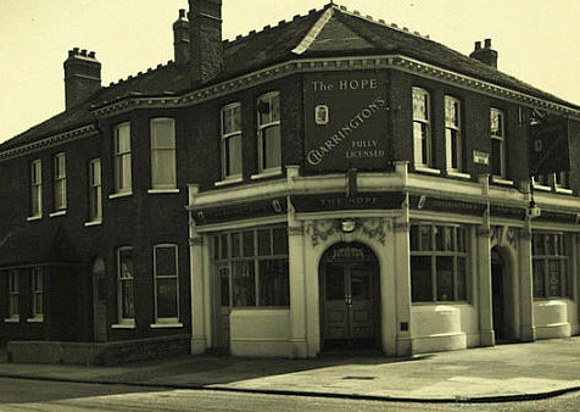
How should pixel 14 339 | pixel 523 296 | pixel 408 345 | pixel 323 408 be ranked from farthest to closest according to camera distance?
pixel 14 339
pixel 523 296
pixel 408 345
pixel 323 408

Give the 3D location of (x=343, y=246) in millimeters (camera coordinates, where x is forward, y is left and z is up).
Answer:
(21784, -1414, -1088)

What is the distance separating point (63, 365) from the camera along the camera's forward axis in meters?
24.1

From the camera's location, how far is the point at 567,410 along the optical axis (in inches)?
500

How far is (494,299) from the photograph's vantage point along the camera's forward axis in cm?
2521

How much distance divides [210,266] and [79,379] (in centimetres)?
583

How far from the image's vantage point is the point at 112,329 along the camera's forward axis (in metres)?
27.0

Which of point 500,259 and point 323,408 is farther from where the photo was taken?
point 500,259

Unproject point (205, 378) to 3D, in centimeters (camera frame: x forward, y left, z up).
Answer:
(1855, 191, -390)

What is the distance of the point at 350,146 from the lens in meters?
21.3

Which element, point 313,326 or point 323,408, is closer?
point 323,408

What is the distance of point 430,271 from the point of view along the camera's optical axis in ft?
73.0

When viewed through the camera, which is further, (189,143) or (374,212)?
(189,143)

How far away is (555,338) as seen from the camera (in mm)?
26089

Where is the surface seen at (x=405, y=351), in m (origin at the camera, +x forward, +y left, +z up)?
(20.90, -2.95, -3.73)

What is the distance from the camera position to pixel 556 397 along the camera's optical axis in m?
14.2

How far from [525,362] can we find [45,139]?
782 inches

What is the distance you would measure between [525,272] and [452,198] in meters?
4.49

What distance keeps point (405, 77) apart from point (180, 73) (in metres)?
9.69

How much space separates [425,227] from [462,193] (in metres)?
1.63

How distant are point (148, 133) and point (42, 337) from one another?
9584mm

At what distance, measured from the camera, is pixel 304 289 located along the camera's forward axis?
21232 mm

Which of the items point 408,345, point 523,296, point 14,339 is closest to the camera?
point 408,345
